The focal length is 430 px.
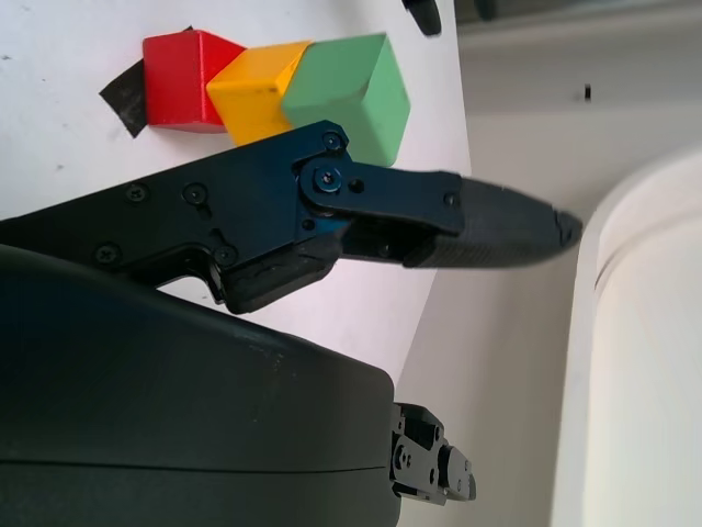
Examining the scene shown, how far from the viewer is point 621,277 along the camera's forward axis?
3.548 ft

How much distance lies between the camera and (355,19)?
0.466m

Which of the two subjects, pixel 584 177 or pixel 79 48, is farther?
pixel 584 177

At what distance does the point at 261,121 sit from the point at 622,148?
4.748 ft

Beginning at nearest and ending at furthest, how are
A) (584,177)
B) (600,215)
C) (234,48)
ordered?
(234,48)
(600,215)
(584,177)

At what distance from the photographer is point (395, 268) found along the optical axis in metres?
0.662

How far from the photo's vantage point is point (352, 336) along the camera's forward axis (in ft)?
1.808

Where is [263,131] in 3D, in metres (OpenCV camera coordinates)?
(-0.054, -0.075, 0.242)

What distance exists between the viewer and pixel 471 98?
5.736 ft

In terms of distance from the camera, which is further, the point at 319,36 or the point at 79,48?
the point at 319,36

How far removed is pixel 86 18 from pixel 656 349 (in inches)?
43.59

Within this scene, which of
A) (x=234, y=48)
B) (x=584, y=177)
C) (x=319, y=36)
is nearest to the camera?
(x=234, y=48)

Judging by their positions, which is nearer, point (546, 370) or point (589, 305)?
point (589, 305)

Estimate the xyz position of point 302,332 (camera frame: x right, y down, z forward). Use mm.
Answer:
(-59, 68, 442)

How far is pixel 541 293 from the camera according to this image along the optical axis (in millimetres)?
1132

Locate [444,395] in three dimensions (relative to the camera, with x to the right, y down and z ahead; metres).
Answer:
(0.200, 0.307, 1.017)

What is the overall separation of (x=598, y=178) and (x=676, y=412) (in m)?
0.727

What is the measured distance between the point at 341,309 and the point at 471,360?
646 millimetres

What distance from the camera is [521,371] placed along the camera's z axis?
3.322 feet

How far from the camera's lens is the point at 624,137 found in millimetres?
1377

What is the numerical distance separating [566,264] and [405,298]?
67.1cm

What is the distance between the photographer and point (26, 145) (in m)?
0.202

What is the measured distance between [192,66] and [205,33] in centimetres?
1.9
